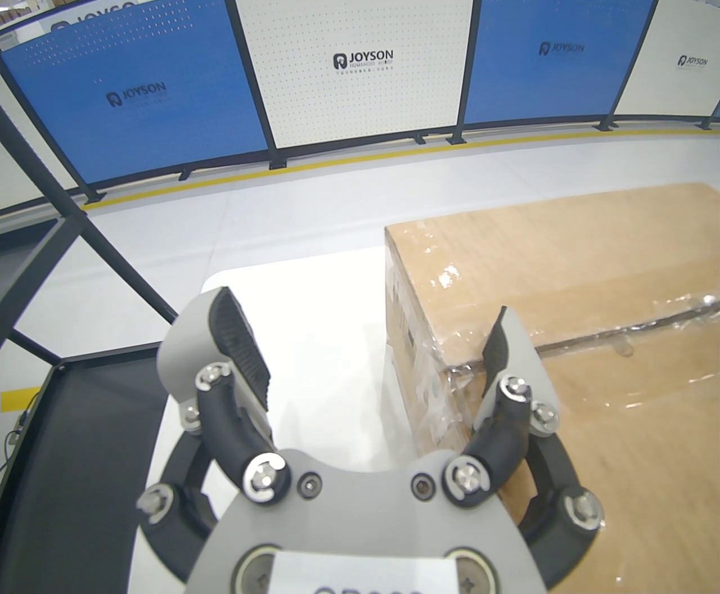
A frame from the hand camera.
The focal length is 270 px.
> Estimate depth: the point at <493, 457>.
The point at <493, 457> appears at a camera distance of 0.065 m.
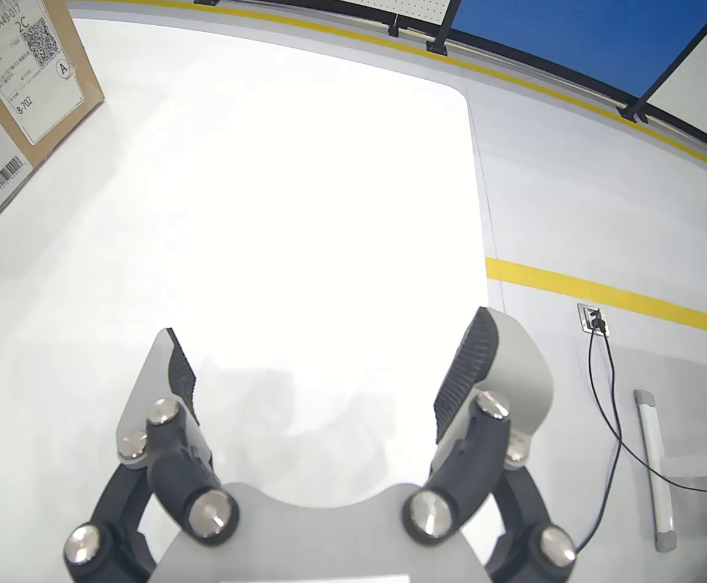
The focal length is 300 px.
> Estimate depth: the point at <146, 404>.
The point at <146, 404> appears at a camera distance of 0.080 m.
